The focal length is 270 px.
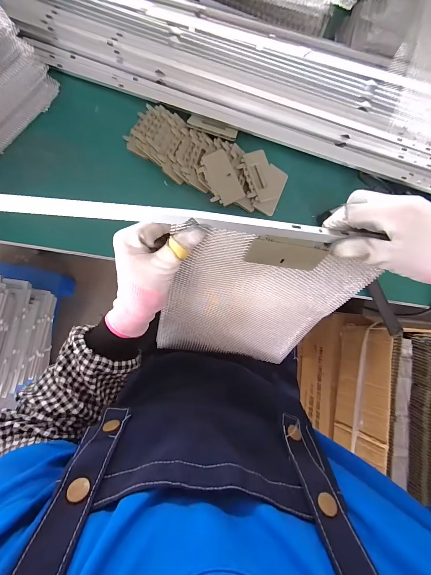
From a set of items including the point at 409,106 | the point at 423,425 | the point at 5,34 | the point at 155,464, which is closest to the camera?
the point at 155,464

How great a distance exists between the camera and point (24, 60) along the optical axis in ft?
1.306

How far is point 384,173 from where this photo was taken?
0.475 m

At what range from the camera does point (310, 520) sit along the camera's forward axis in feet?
0.686

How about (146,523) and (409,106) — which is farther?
(409,106)

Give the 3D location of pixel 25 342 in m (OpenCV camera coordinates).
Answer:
(-0.534, 0.156, 0.766)

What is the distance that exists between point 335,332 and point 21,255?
1271 mm

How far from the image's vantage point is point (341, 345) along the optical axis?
0.723 m

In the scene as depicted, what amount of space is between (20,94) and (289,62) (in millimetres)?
431

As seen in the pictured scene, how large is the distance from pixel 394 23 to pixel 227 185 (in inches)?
13.21

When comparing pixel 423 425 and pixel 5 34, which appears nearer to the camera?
pixel 5 34

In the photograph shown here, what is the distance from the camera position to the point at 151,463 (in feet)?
0.734

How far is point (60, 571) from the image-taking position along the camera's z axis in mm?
160

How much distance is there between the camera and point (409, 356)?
703 millimetres

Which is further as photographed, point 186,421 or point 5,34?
point 5,34

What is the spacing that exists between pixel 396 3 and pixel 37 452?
74.1 cm

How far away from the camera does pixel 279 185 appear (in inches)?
18.92

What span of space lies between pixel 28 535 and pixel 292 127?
600mm

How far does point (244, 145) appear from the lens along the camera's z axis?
471 mm

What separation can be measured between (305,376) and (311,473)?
0.685m

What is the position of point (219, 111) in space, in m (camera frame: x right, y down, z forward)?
(0.006, -0.308, 0.478)

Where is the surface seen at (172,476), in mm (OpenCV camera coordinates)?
(-33, 146, 211)

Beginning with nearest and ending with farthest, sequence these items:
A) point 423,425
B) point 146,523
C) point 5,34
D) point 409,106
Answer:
point 146,523 < point 5,34 < point 409,106 < point 423,425
